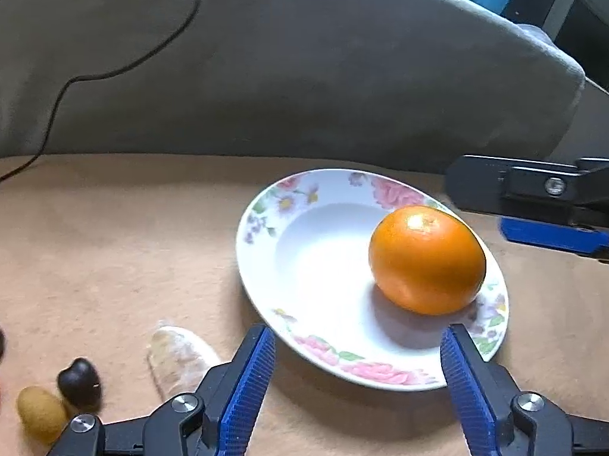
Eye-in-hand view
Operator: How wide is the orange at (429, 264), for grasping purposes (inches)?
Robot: 2.7
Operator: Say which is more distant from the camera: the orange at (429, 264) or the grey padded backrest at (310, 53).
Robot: grey padded backrest
